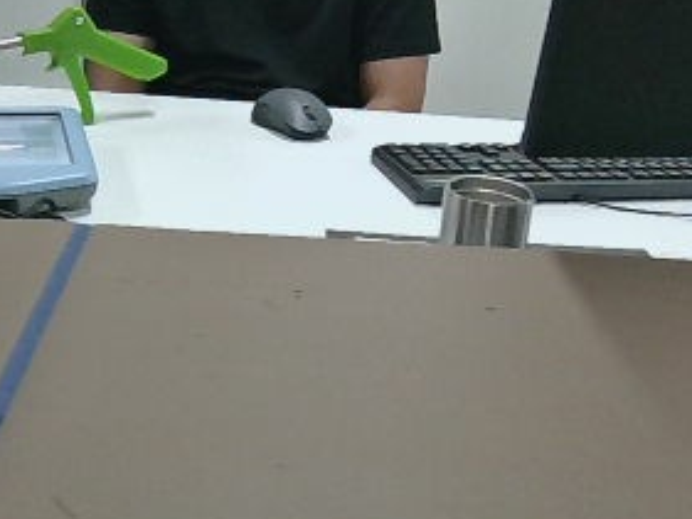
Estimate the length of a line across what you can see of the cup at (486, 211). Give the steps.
Actual size ≈ 5.3 cm
Endpoints: (444, 208), (530, 215)
Size in pixels = √((530 - 444)² + (215 - 208)²) = 86 px
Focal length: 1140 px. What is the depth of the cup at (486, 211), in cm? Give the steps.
Distance from the camera = focal length × actual size / size in pixels = 1140 × 5.3 / 86 = 70.3 cm
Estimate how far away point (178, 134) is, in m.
1.185
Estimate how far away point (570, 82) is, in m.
0.724
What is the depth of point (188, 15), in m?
1.507
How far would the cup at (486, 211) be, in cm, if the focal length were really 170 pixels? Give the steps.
Distance from the camera = focal length × actual size / size in pixels = 170 × 5.3 / 86 = 10.5 cm
